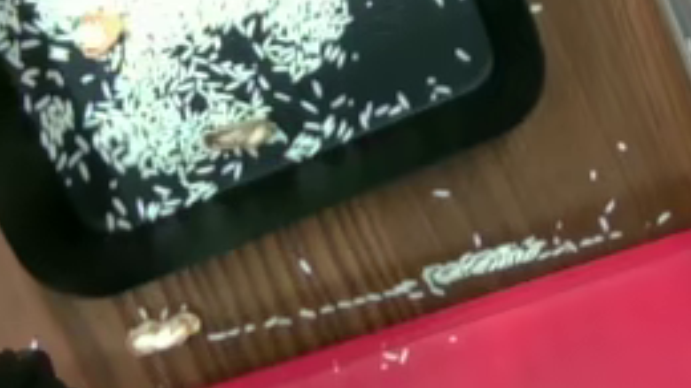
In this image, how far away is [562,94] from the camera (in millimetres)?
337

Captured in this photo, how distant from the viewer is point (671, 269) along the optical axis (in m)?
0.36

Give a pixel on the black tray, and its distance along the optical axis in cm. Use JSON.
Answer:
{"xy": [477, 104], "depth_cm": 33.2}

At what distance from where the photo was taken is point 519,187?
0.35 meters

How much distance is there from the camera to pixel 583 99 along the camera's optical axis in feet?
1.11

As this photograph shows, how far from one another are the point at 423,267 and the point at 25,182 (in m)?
0.15

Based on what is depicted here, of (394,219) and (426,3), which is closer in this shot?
(426,3)

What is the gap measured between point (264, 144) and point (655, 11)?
163 mm

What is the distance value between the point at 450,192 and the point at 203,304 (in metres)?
0.10

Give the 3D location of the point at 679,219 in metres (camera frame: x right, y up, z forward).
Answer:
(0.142, -0.011, 0.354)

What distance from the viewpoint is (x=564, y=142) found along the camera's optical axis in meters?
0.34

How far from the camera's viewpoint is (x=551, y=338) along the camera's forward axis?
364mm

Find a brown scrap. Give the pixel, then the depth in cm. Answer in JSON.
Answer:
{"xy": [163, 328], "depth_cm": 35.5}

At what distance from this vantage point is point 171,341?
35.7cm

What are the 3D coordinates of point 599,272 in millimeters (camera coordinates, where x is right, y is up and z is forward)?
(107, -33, 356)

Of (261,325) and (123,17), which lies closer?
(123,17)

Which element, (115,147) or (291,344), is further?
(291,344)

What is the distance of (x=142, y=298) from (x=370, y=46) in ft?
0.43

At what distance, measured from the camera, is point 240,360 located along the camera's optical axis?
14.22 inches
